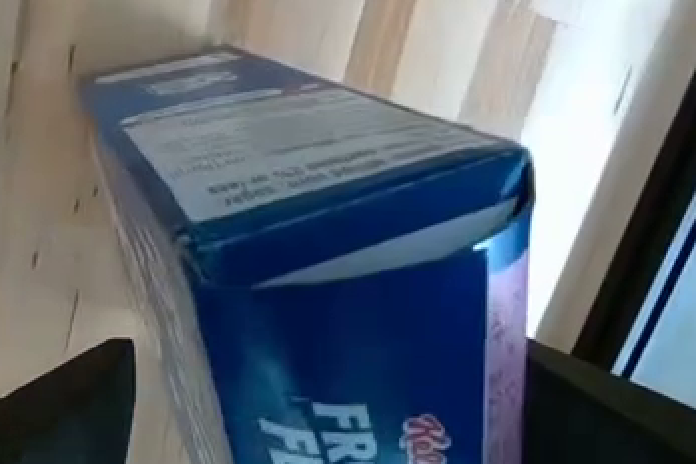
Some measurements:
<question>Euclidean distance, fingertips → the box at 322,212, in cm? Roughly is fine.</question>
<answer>About 5 centimetres straight-line.</answer>
